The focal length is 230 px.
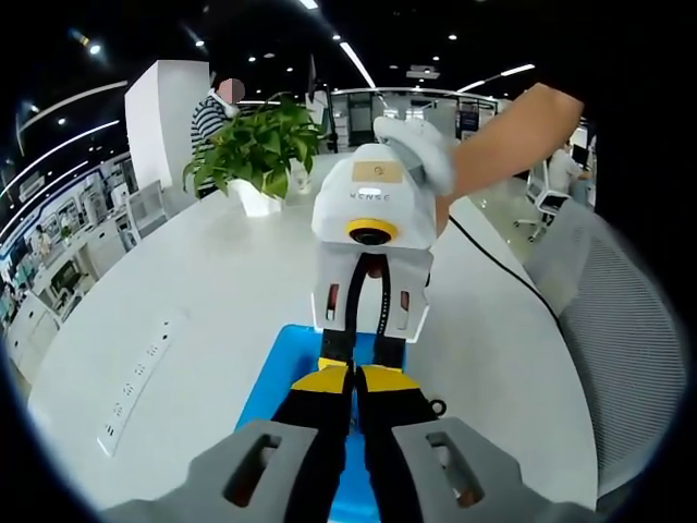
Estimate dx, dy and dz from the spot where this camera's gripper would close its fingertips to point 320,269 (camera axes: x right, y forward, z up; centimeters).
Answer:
(-2.7, 5.5, 5.2)

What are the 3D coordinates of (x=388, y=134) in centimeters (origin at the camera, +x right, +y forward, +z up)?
(2.0, 11.6, 7.3)

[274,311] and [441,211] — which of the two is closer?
[441,211]

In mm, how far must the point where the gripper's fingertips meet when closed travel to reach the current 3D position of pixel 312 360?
137

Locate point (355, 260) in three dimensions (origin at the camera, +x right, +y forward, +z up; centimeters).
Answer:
(0.2, 16.9, 0.0)

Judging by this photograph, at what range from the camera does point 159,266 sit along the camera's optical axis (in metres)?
0.444

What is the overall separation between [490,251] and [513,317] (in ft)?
0.582

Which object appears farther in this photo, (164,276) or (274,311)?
(164,276)

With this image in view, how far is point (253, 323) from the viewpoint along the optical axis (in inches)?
11.44

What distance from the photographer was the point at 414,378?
21.2cm

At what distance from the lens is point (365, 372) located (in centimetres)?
10.3

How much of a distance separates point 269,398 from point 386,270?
0.156 metres

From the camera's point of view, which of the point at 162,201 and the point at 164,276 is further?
the point at 162,201

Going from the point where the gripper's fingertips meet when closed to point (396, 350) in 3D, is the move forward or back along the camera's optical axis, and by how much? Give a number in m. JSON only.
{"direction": "forward", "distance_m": 0.034}

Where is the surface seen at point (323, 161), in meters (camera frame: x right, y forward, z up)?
(-0.178, 1.328, 0.620)

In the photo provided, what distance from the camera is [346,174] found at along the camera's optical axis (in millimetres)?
110

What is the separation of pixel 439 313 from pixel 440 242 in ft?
0.631

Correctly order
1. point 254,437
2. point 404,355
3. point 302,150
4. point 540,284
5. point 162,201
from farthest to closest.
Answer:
point 162,201 → point 302,150 → point 540,284 → point 404,355 → point 254,437

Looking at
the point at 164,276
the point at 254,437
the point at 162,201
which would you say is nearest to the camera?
the point at 254,437

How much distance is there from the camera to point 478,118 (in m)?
4.285

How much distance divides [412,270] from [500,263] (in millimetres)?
306

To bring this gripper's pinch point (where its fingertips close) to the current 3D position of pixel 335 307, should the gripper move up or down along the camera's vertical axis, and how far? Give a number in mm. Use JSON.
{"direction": "up", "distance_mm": 25}

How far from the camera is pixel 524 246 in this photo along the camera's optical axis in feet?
5.654

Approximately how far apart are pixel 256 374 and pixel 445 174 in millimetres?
263

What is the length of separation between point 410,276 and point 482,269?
26.5cm

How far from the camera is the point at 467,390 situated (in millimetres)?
188

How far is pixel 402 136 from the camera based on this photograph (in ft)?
0.366
